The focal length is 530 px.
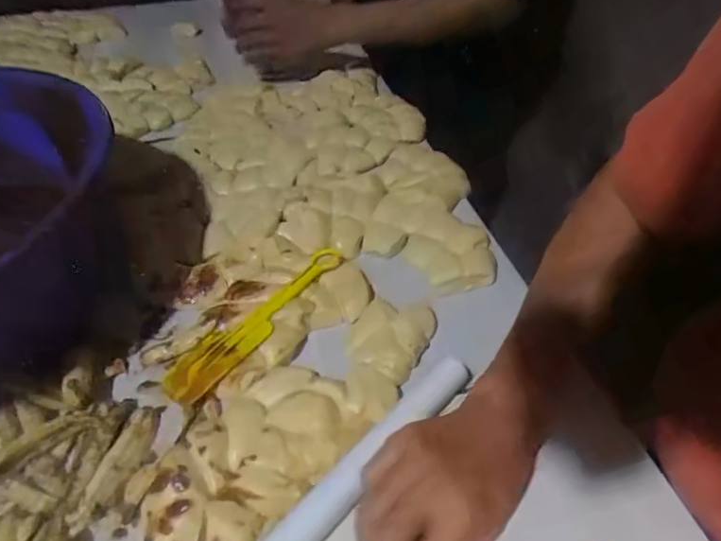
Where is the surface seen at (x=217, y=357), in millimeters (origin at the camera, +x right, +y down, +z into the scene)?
(-117, 71, 435)

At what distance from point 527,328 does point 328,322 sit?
17.3cm

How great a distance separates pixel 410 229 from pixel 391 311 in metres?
0.110

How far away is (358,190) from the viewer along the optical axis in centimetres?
60.0

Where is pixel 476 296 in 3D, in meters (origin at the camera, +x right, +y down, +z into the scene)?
(0.108, 0.024, 0.486)

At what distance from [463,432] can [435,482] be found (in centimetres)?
3.9

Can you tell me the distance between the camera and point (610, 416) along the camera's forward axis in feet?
1.186

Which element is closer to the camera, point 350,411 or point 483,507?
point 483,507

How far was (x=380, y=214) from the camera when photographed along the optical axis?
0.562 m

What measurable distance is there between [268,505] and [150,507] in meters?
0.079

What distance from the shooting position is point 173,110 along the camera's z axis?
745 millimetres

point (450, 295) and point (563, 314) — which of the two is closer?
point (563, 314)

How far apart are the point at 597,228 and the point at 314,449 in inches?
10.03

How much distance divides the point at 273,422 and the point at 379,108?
500 millimetres

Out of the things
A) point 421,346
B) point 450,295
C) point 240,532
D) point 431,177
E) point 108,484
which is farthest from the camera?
point 431,177

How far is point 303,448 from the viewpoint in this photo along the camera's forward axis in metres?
0.368

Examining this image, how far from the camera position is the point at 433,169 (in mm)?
613

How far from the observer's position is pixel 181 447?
37.8 centimetres

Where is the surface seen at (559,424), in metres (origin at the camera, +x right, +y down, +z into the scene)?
(0.140, 0.108, 0.366)

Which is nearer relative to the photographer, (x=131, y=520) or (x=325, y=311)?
(x=131, y=520)

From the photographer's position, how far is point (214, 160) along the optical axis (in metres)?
0.637

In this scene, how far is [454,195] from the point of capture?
581mm

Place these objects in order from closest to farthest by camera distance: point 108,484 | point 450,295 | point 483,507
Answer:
point 483,507, point 108,484, point 450,295
